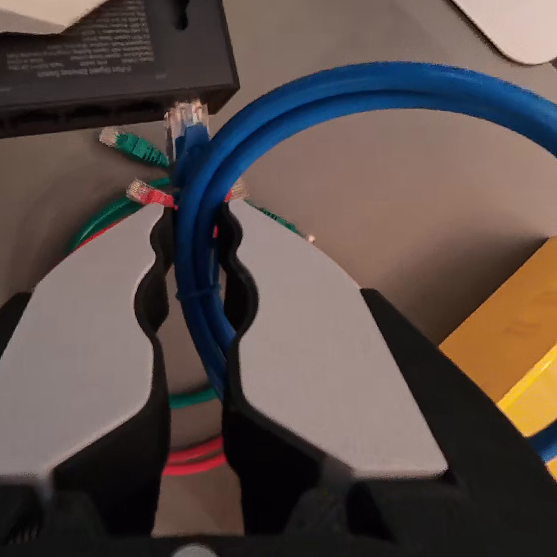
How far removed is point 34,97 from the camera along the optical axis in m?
0.107

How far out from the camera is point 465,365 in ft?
0.928

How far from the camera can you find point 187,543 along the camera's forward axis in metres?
0.055

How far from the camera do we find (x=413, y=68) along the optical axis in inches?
4.09

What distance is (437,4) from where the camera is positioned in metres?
0.335

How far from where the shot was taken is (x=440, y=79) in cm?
10.4

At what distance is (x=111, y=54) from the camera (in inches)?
4.52

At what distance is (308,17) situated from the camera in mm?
316

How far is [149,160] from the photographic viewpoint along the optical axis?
28.6 cm
